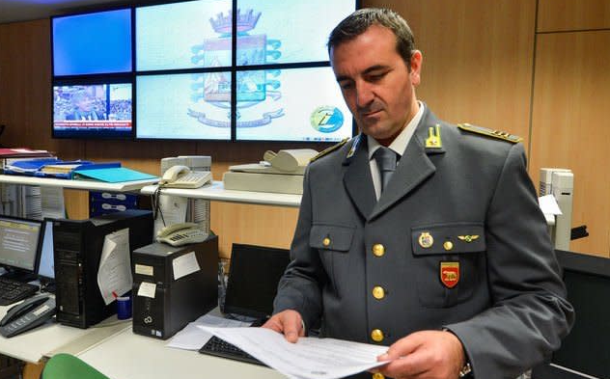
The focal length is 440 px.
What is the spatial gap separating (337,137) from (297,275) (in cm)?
195

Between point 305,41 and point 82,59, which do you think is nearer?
point 305,41

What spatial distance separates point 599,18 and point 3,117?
4942mm

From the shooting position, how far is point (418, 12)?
2.91m

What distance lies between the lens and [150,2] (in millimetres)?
3332

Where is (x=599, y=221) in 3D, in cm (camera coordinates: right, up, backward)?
(176, -19, -272)

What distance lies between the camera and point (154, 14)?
10.9ft

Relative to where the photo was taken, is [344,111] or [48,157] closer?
[48,157]

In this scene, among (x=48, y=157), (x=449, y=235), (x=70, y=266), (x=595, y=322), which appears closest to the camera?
(x=449, y=235)

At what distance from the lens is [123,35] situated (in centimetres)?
344

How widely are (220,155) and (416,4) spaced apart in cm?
173

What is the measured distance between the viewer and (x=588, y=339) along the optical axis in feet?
3.74

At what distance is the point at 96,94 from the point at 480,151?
3.47m

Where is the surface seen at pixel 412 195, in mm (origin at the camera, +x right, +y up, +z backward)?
(217, -12, -904)

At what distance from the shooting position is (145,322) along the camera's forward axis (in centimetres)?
168

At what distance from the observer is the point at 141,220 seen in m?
1.98

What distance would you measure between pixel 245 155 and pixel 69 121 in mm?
1669

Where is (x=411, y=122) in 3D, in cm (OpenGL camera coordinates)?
(23, 14, -96)

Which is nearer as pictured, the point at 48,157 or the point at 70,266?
the point at 70,266

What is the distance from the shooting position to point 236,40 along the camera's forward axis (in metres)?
3.12

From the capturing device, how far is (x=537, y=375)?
1.20 metres

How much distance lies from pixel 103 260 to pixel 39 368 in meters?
0.44

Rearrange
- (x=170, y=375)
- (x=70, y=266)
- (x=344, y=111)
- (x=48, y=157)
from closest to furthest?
(x=170, y=375)
(x=70, y=266)
(x=48, y=157)
(x=344, y=111)
